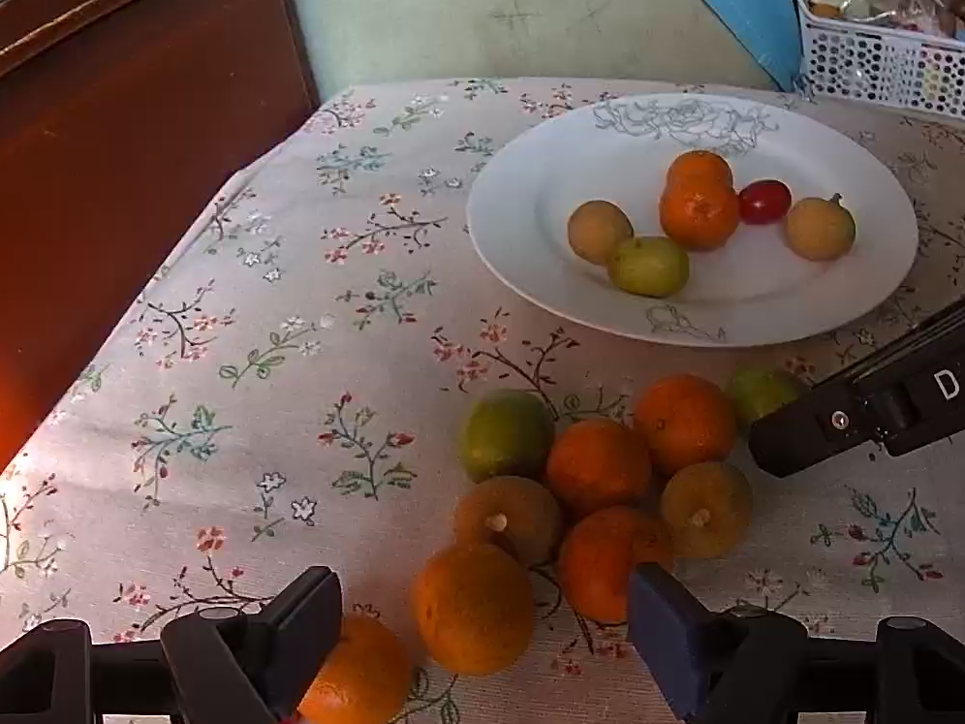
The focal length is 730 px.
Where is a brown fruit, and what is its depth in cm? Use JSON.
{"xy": [506, 512], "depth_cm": 19.5}
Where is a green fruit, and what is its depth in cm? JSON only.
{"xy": [506, 437], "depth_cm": 21.5}
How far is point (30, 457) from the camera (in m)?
0.27
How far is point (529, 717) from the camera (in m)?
0.17
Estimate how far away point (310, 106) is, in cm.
46.4
